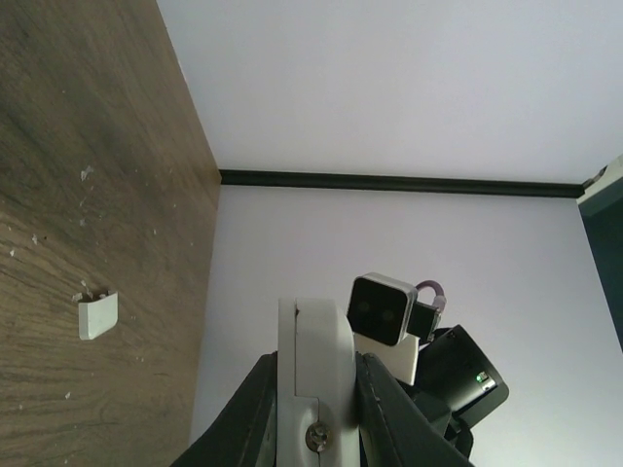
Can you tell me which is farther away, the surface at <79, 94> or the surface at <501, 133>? the surface at <501, 133>
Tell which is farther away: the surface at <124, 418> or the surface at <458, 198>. the surface at <458, 198>
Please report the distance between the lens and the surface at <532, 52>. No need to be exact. ~614 mm
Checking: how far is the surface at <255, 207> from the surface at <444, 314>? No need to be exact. ~516 mm
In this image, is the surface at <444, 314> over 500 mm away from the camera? yes
